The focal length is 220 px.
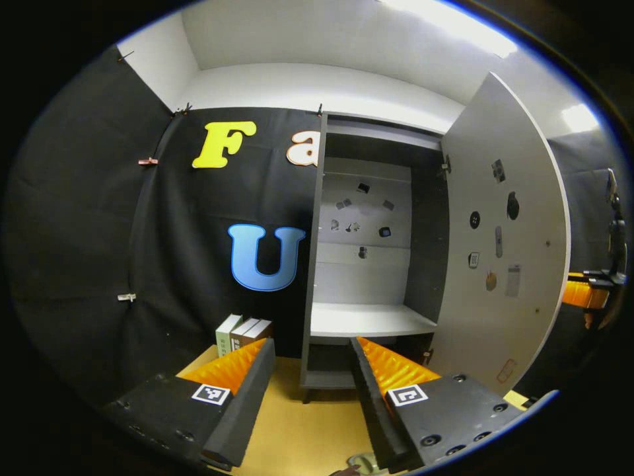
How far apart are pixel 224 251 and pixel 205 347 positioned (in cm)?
53.1

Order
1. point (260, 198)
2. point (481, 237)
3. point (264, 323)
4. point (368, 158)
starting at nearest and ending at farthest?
point (481, 237) < point (264, 323) < point (368, 158) < point (260, 198)

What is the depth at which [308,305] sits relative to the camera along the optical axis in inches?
17.62

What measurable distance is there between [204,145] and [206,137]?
0.059m

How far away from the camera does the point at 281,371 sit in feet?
2.043

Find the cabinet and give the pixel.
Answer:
(314,264)

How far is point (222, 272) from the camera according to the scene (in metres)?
0.805

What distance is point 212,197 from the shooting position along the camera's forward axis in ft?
2.729

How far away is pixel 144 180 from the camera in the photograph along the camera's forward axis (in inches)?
28.53

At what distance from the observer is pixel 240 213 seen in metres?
0.851

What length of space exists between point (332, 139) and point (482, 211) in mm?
467

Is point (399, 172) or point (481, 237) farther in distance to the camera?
point (399, 172)

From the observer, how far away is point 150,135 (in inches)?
26.67

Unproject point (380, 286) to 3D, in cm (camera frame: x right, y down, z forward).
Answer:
(24.0, 20.5, 74.7)

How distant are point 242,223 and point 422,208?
2.324 ft

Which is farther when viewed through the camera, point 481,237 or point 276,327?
point 276,327

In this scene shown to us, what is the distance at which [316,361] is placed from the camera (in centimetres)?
57.2

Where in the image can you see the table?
[294,433]

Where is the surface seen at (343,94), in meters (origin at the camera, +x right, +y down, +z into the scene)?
(0.171, -1.022, 1.037)
